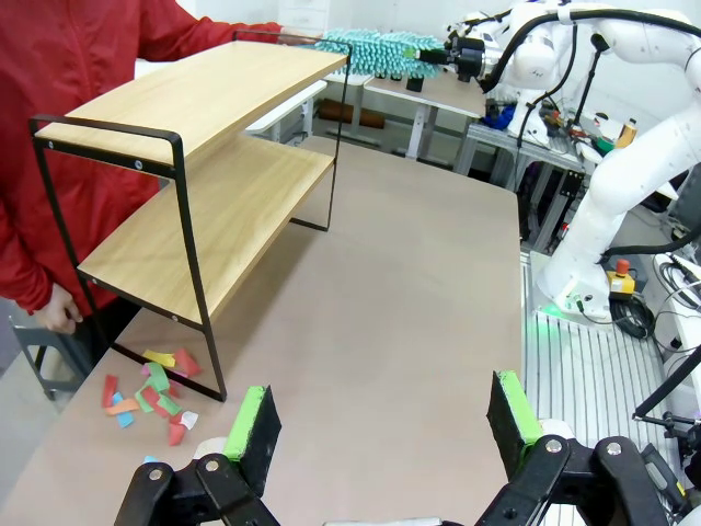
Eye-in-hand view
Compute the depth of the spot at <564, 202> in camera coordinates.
Roughly 189.8cm.

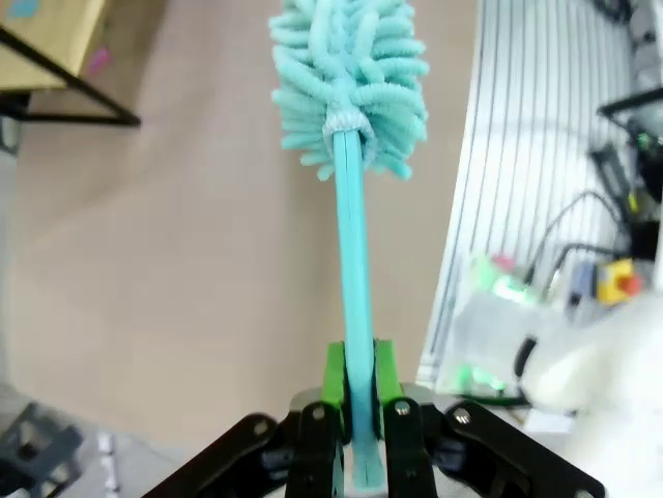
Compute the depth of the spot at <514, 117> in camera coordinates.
Roughly 58.9cm.

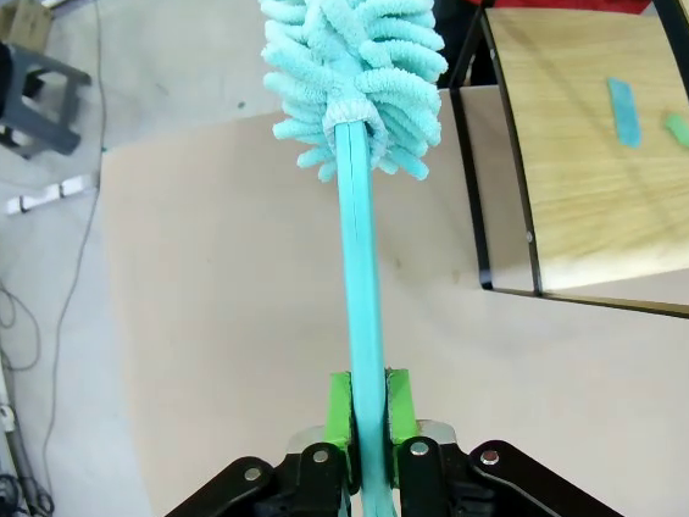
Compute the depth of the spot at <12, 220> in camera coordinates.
Roughly 141.4cm.

